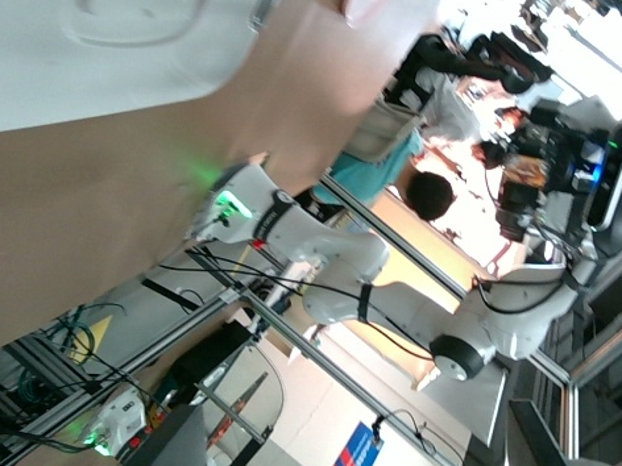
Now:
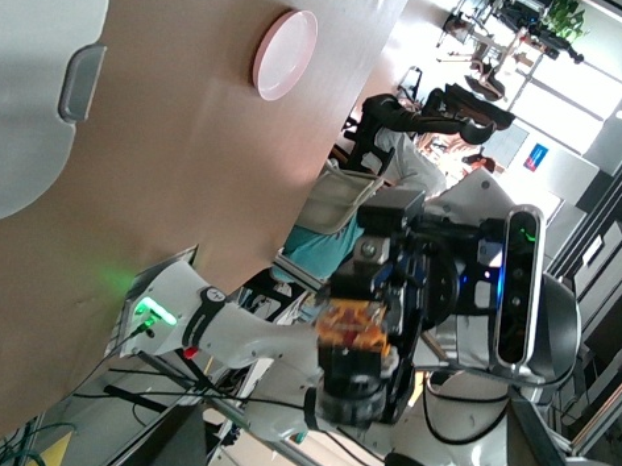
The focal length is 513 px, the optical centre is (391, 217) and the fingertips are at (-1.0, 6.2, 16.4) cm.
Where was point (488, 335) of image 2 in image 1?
[571, 211]
